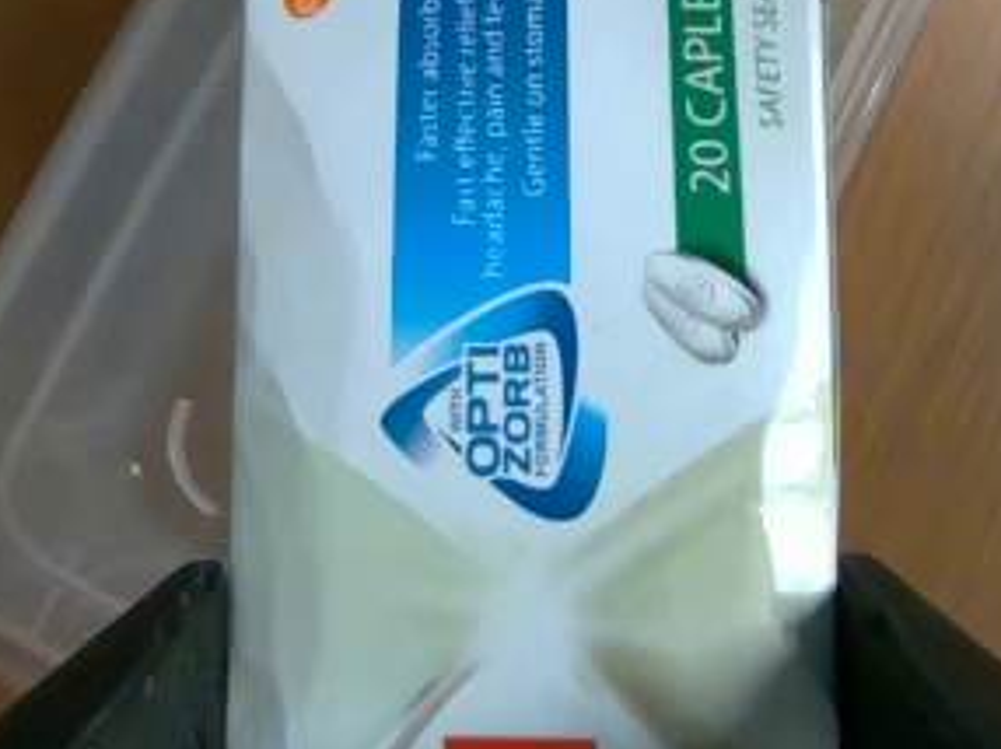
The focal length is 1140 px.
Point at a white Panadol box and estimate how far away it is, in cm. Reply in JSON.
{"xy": [540, 456], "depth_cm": 8.9}
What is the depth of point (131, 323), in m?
0.31
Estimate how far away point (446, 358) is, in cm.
9.2
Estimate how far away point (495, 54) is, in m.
0.10
